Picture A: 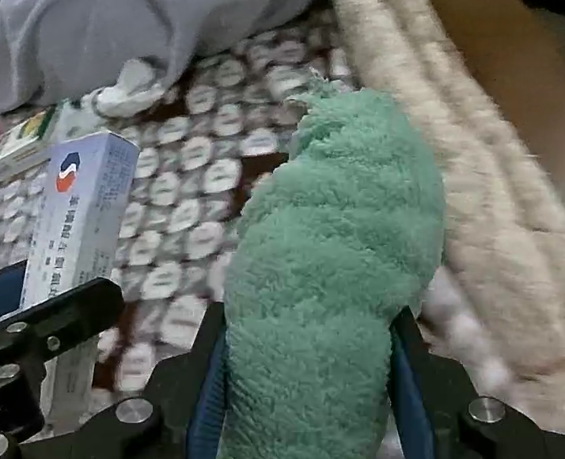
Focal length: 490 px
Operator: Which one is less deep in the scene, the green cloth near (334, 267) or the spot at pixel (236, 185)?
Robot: The green cloth near (334, 267)
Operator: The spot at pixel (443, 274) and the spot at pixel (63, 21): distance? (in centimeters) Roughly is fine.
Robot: 38 centimetres
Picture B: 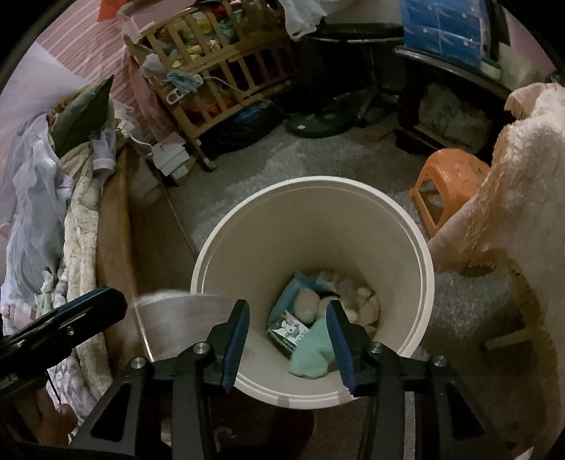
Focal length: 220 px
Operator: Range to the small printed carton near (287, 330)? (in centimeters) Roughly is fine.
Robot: 37 centimetres
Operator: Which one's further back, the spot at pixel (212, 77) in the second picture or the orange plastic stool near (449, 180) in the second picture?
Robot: The spot at pixel (212, 77) in the second picture
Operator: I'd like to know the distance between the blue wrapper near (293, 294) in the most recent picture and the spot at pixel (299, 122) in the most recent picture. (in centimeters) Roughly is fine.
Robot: 89 centimetres
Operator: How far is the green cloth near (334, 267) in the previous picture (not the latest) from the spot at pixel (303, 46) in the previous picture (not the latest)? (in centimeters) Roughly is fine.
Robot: 28 centimetres
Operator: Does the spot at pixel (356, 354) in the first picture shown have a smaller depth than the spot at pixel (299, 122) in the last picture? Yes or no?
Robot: Yes
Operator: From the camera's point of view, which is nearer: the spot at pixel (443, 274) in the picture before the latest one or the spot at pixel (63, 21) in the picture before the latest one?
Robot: The spot at pixel (443, 274) in the picture before the latest one
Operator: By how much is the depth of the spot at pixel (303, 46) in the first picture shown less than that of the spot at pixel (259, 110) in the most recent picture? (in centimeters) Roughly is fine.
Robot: 56 centimetres
